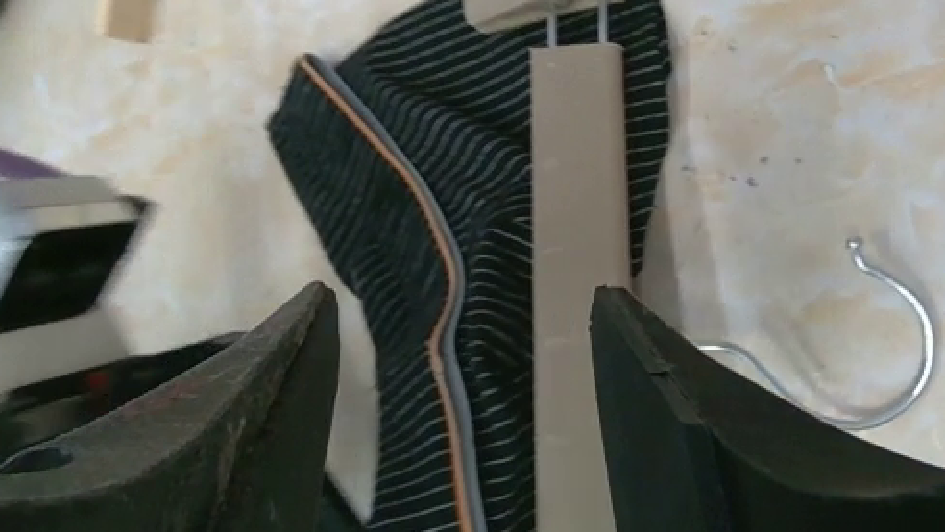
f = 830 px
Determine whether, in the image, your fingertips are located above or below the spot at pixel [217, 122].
below
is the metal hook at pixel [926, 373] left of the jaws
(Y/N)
N
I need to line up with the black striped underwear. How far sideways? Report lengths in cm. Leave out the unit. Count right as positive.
-3.2
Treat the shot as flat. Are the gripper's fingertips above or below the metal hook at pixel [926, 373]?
above
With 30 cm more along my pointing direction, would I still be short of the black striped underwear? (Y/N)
N
